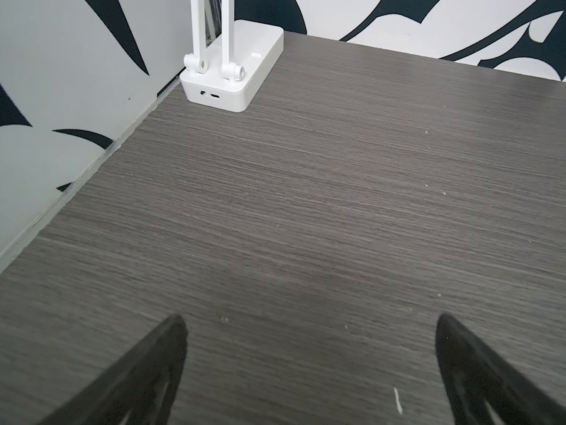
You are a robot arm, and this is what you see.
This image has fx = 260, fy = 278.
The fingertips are 6.1 centimeters off the table.
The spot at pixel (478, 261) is 0.0 centimeters above the table.
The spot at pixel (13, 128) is 1.7 centimeters above the table.
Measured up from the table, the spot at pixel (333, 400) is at 0.0 centimeters.
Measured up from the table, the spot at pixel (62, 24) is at 6.4 centimeters.
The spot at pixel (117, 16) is 5.3 centimeters above the table.
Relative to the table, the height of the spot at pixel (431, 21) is 3.6 centimeters.
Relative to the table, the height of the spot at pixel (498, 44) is 2.2 centimeters.
